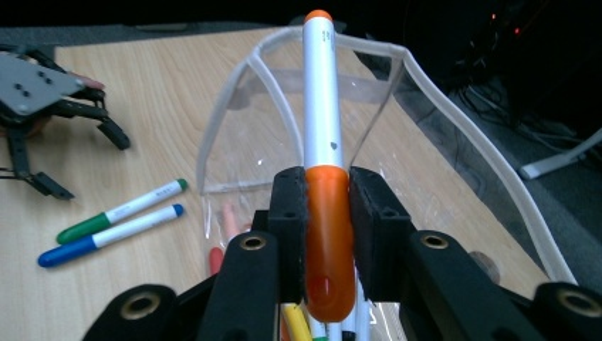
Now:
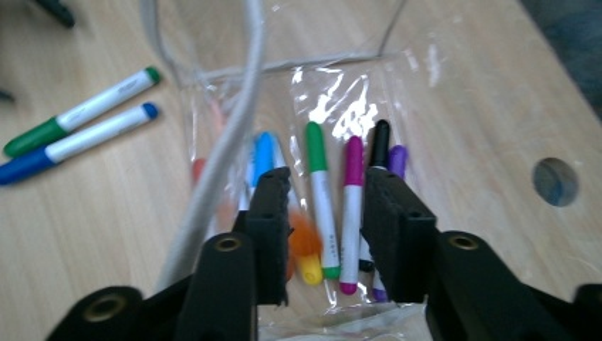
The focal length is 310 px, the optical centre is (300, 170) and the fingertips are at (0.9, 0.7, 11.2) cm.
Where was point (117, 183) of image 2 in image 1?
[143, 267]
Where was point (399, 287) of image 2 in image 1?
[377, 288]
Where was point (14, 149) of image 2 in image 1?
[64, 238]
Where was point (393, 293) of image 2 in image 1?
[374, 292]
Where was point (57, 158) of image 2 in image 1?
[100, 244]
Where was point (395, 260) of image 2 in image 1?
[370, 262]
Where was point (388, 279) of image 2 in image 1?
[366, 279]
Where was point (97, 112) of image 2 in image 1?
[137, 209]
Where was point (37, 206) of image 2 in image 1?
[72, 284]
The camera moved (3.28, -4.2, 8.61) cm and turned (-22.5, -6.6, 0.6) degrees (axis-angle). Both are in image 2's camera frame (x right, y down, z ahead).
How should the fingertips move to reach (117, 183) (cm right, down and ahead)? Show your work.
Same point in image 1: (143, 267)
Lens distortion: small
Corrected for the turn = (143, 267) rotated by (22.5, 6.6, -0.6) degrees = (192, 142)
Shift in x = 192 − 117 = 75 px
Pixels from centre = 192 − 300 = -108 px
Depth = (focal length × move right − pixels from centre × move ahead) ÷ shift = (310 × 3.28 − (-108) × 8.61) ÷ 75 = (1016.8 − (-929.88)) ÷ 75 = 1946.68 ÷ 75 = 26.0 cm
Right of the camera ≈ -15.5 cm
Down from the camera ≈ 1.1 cm
From the fingertips = (right, down, depth) − fingertips = (-15.5, 1.1, 26.0) − (0.9, 0.7, 11.2) = (-16.4, 0.4, 14.8) cm
Between the fingers? no
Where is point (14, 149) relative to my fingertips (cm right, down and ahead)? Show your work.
Same point in image 1: (64, 238)
Lens distortion: small
Corrected for the turn = (64, 238) rotated by (22.5, 6.6, -0.6) degrees = (118, 116)
Shift in x = 118 − 14 = 104 px
Pixels from centre = 118 − 300 = -182 px
Depth = (focal length × move right − pixels from centre × move ahead) ÷ shift = (310 × 3.28 − (-182) × 8.61) ÷ 104 = (1016.8 − (-1567.02)) ÷ 104 = 2583.82 ÷ 104 = 24.8 cm
Right of the camera ≈ -23.1 cm
Down from the camera ≈ -1.7 cm
From the fingertips = (right, down, depth) − fingertips = (-23.1, -1.7, 24.8) − (0.9, 0.7, 11.2) = (-24.0, -2.4, 13.6) cm
Between the fingers? no
